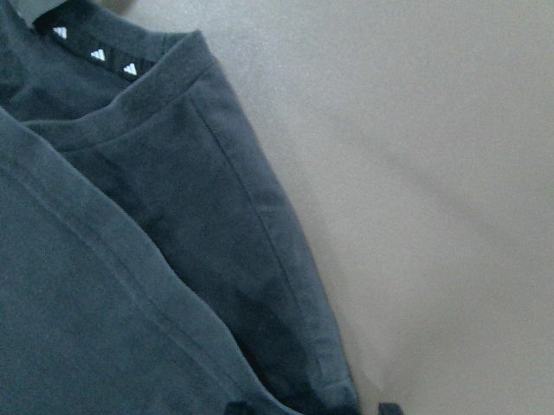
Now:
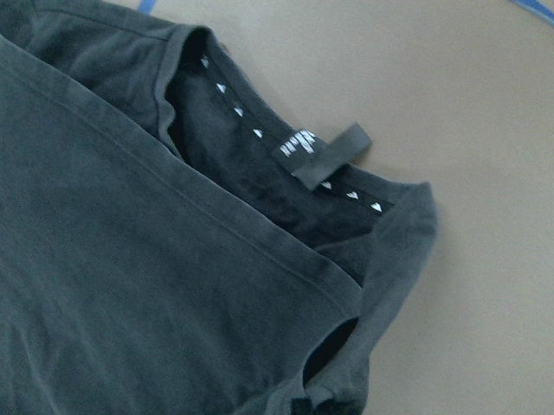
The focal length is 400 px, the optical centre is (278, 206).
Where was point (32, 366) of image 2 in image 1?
out of view
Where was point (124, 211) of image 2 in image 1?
out of view
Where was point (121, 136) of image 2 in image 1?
out of view
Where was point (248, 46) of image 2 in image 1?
out of view
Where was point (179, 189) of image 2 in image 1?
out of view
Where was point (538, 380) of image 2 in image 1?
out of view
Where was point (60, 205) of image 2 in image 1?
out of view
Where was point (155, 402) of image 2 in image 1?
out of view
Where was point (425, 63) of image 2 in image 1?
out of view
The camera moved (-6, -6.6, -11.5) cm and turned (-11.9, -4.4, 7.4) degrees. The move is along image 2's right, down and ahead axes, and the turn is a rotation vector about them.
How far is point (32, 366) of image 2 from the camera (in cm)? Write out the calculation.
Same point in image 1: out of view, so can't triangulate
Depth by eye ≈ 27.8 cm
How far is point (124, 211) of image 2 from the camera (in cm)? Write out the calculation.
Same point in image 1: out of view, so can't triangulate
Depth by eye ≈ 27.7 cm
